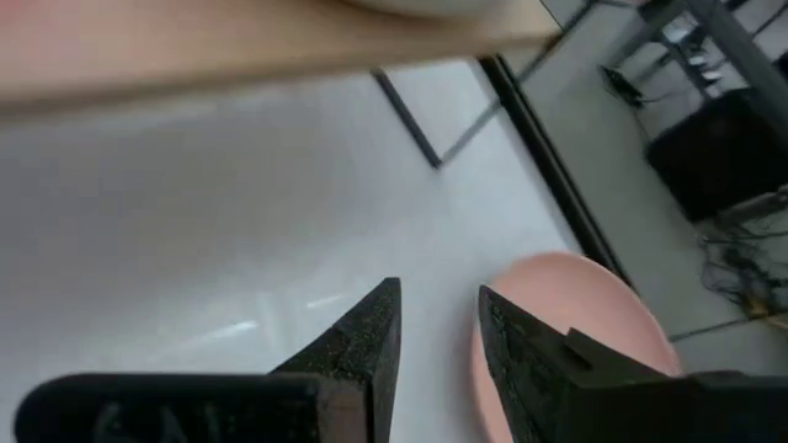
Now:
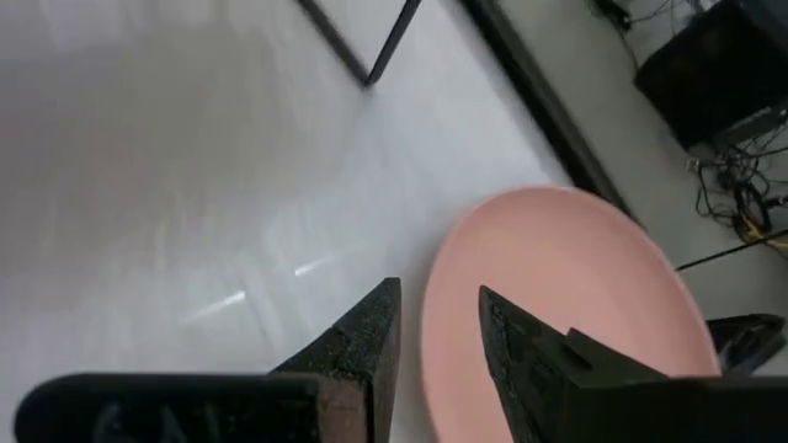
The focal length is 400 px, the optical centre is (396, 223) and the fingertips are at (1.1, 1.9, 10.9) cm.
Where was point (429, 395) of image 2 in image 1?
[486, 420]
